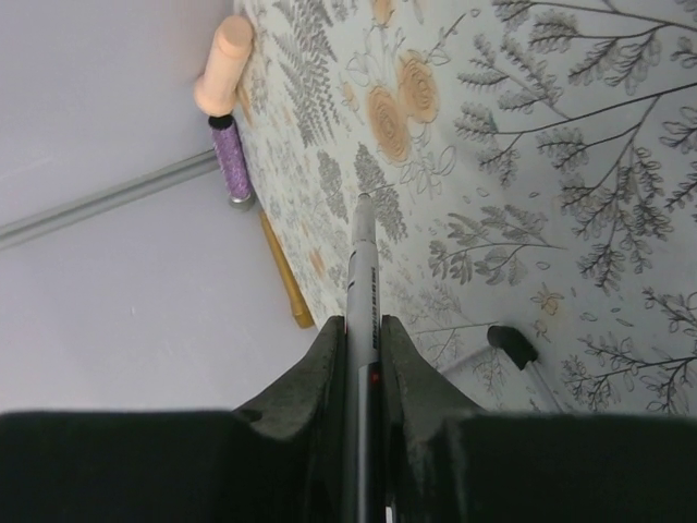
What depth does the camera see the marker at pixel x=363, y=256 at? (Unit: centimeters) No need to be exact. 15 centimeters, roughly.
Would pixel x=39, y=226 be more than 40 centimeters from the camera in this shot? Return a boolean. True
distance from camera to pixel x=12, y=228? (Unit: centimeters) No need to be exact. The camera is 78 centimeters from pixel x=12, y=228.
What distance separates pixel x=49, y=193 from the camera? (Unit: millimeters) 717 millimeters.
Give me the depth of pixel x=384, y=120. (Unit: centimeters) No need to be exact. Roughly 23 centimeters.
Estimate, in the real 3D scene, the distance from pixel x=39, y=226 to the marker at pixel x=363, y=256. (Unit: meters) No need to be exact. My estimate is 0.83 meters.
